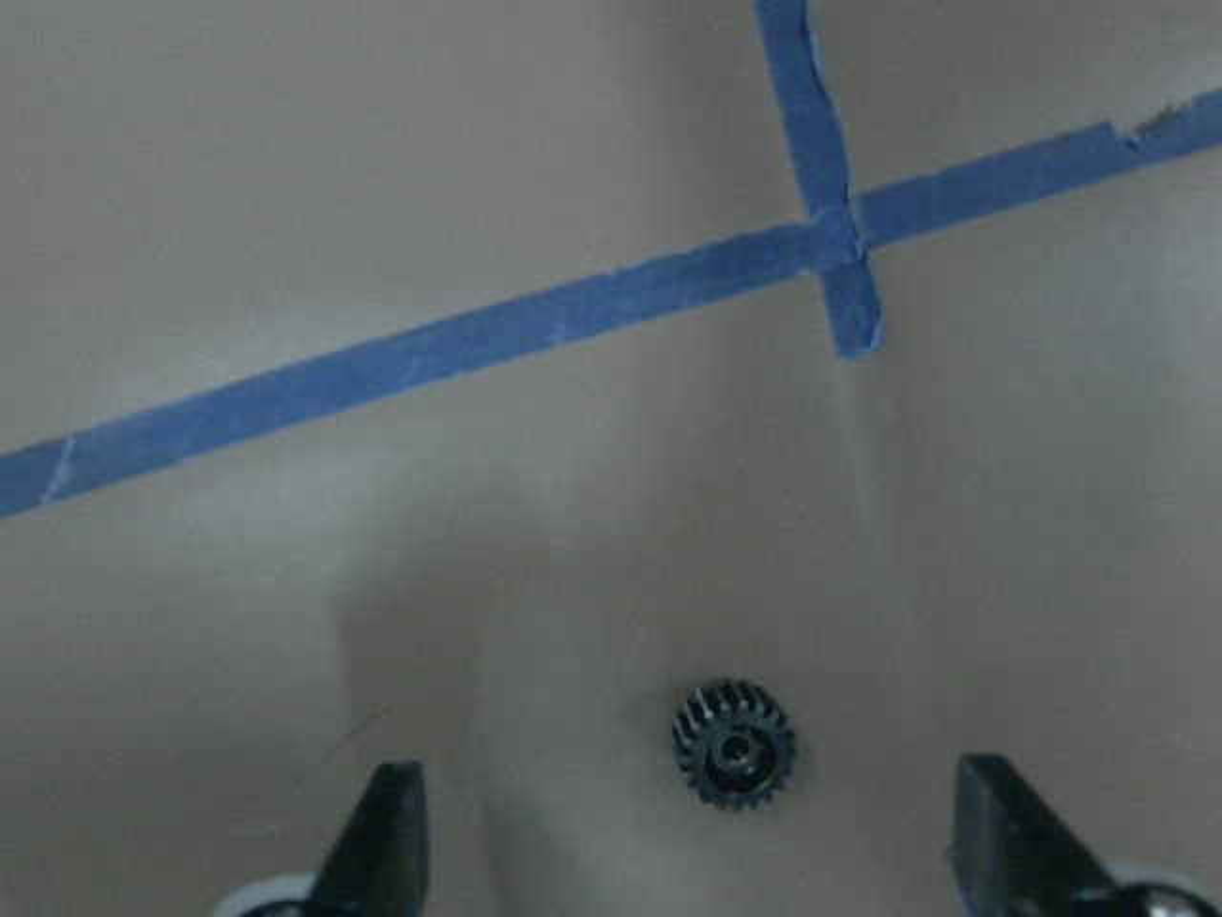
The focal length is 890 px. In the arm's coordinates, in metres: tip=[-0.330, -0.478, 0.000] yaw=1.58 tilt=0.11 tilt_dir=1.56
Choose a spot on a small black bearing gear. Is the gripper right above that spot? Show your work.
Small black bearing gear: pixel (734, 746)
Going straight down, the gripper lands at: (679, 766)
Offset right in the image ≈ 0.011 m
Offset up in the image ≈ 0.003 m
Image right, in the arm's axes = (cos(yaw), sin(yaw)) = (cos(1.58), sin(1.58)) = (-0.009, 1.000)
Image up, in the arm's axes = (-sin(yaw), cos(yaw)) = (-1.000, -0.009)
Move = offset right · image right + offset up · image up = 0.011 · (-0.009, 1.000) + 0.003 · (-1.000, -0.009) = (-0.003, 0.011) m
New position = tip + move = (-0.330, -0.478) + (-0.003, 0.011) = (-0.333, -0.467) m
Distance to move = √((-0.003)² + 0.011²) = 0.011 m
Lined up (within 0.02 m)? 0.011 < 0.02, so yes
